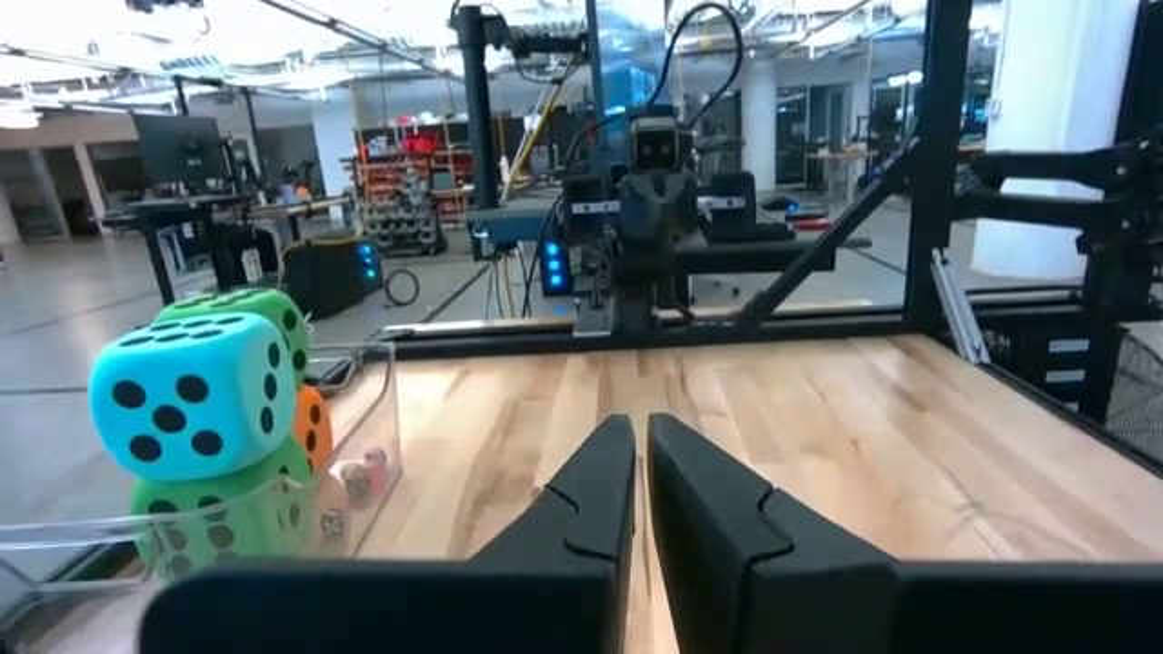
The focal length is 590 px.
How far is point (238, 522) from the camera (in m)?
0.33
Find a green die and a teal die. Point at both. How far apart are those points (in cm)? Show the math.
Green die: at (268, 300), depth: about 43.4 cm
Teal die: at (191, 380), depth: about 31.2 cm
Offset in the image plane: about 5.5 cm
Depth offset = 43.4 - 31.2 = 12.2 cm
Total distance = sqrt(offset in the image plane^2 + depth offset^2) = sqrt(5.5^2 + 12.2^2) = 13.4 cm
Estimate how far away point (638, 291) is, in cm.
76.3
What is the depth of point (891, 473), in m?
0.45
